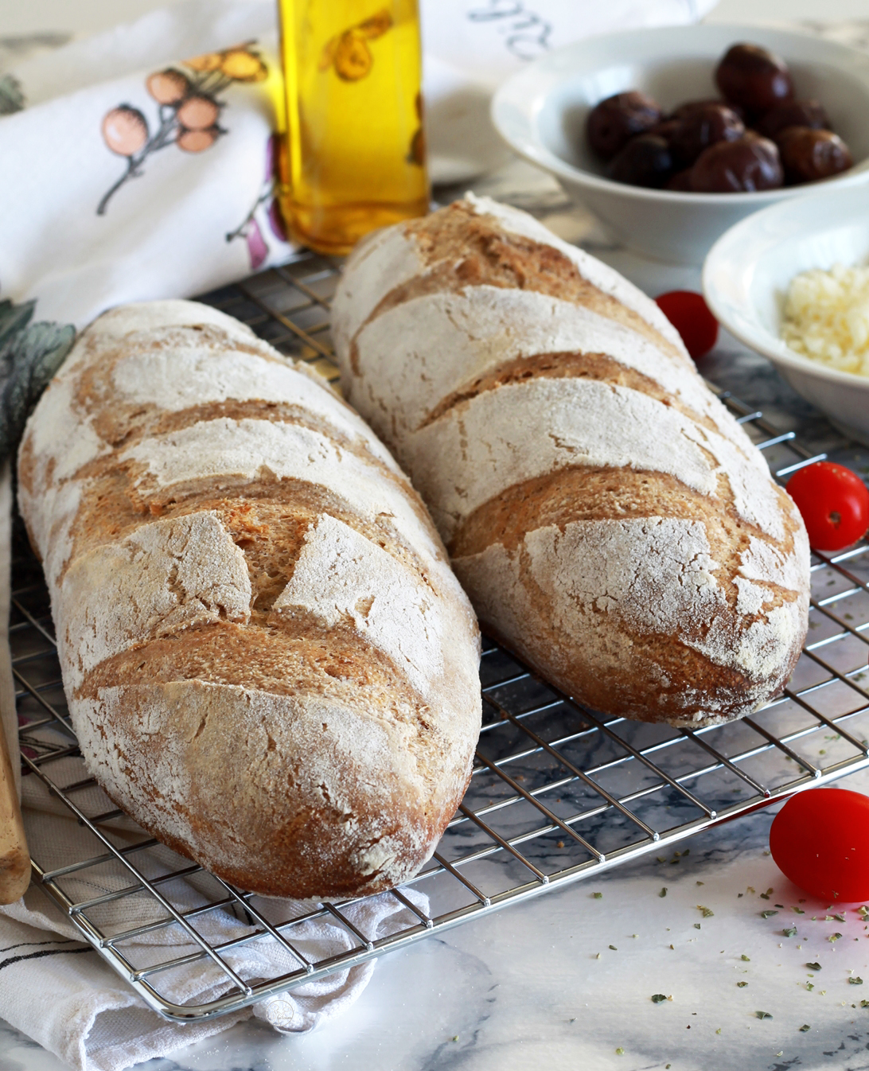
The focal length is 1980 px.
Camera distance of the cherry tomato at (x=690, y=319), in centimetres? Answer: Its depth is about 75.1 centimetres.
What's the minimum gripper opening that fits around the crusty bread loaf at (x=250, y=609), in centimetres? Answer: Something like 11.6 centimetres.
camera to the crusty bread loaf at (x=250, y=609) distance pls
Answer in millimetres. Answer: Approximately 564 millimetres.
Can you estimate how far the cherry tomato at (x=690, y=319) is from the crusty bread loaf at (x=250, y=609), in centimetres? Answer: Just about 26.1 centimetres.
